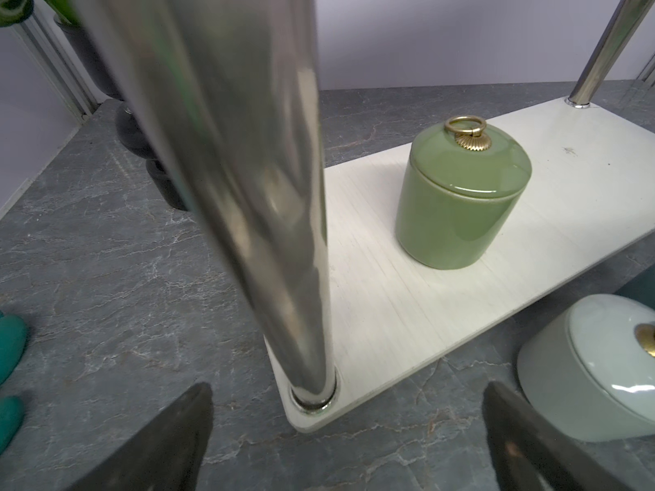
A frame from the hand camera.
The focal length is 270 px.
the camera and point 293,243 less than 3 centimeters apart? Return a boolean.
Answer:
False
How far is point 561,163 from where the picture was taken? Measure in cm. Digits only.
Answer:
28.6
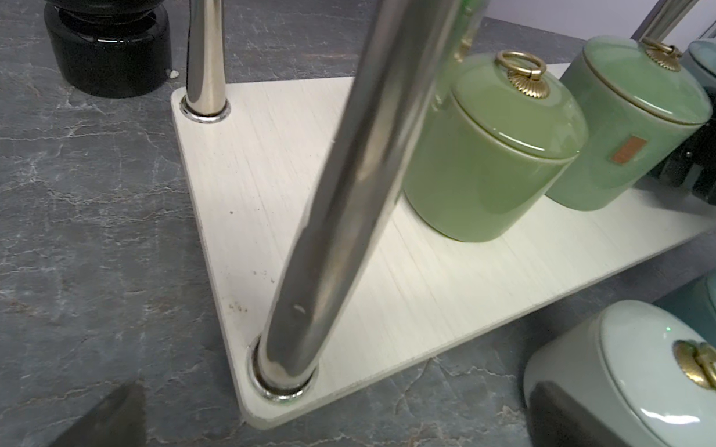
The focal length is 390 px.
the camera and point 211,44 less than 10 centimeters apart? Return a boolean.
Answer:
False
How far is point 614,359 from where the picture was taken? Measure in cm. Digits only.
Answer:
20.9
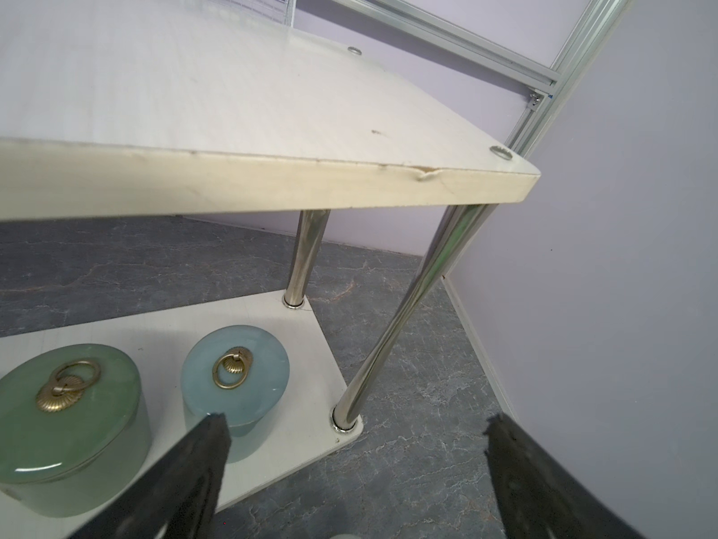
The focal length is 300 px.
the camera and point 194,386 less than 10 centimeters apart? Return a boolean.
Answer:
False
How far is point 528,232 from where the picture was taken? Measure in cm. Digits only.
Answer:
54.7
